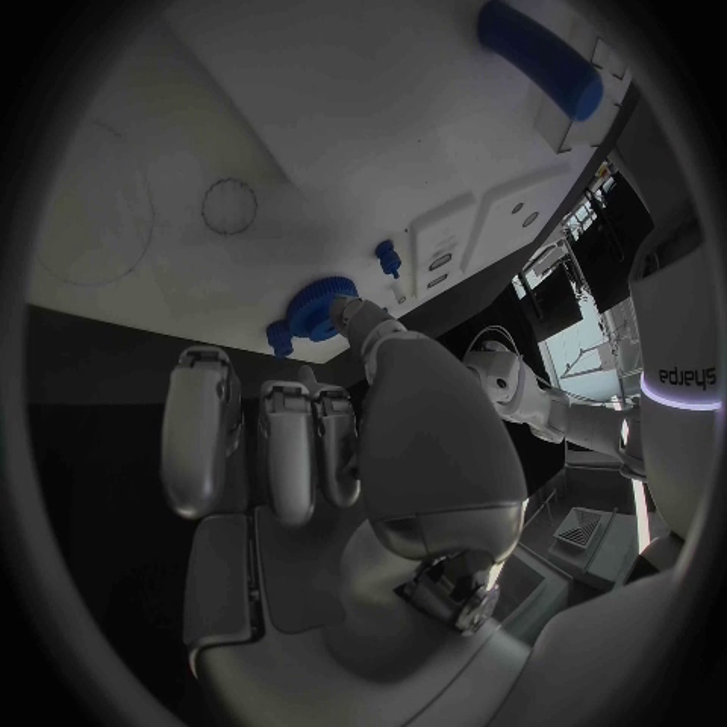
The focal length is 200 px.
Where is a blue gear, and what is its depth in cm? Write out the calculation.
Position in the image: (306, 317)
Opposite edges: (302, 336), (335, 278)
Apparent size = √((335 − 302)² + (336 − 278)²) = 67 px
Actual size ≈ 4.7 cm
Distance = focal length × actual size / apparent size = 200 × 4.7 / 67 = 14.0 cm
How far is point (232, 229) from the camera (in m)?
0.074
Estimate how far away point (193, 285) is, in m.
0.084
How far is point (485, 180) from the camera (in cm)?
10.2
